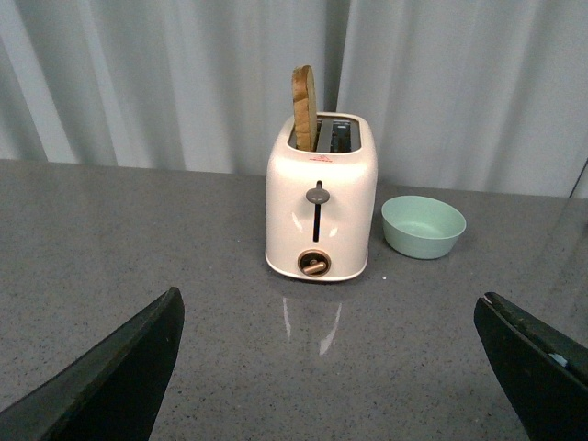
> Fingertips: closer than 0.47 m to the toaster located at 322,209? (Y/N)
Y
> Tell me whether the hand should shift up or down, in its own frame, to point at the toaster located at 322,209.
down
